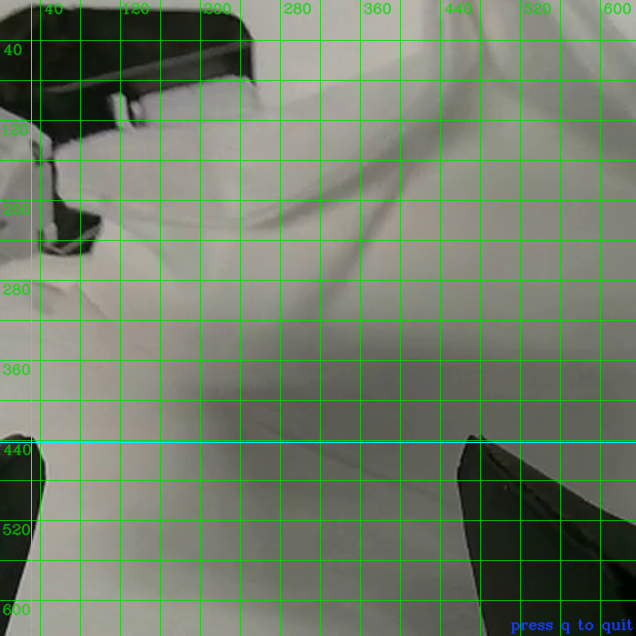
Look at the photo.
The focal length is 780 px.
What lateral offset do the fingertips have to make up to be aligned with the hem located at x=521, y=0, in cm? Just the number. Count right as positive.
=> 5.6
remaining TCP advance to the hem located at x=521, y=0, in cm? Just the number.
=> 8.2
